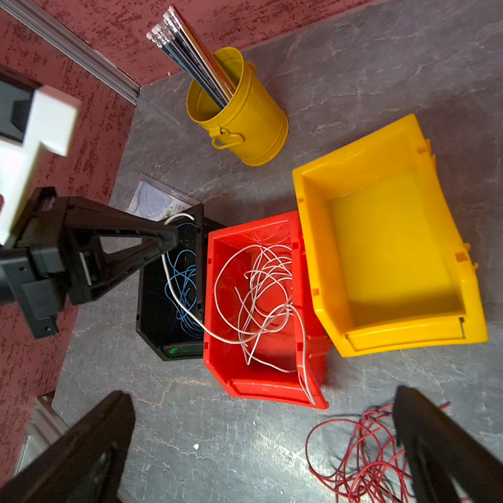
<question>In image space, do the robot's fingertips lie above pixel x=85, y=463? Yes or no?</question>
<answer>Yes.</answer>
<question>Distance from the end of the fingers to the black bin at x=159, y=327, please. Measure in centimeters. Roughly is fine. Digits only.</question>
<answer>34</answer>
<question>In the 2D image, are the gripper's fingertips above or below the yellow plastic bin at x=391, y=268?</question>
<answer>Below.</answer>
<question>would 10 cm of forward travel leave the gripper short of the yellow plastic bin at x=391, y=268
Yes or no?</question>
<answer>Yes.</answer>
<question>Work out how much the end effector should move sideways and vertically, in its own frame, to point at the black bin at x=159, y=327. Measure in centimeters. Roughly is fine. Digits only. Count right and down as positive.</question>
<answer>(-14, 19)</answer>
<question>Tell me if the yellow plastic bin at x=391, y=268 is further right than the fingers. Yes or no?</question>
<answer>Yes.</answer>
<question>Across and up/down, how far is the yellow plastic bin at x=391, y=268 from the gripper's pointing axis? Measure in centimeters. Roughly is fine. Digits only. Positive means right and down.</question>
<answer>(14, 6)</answer>
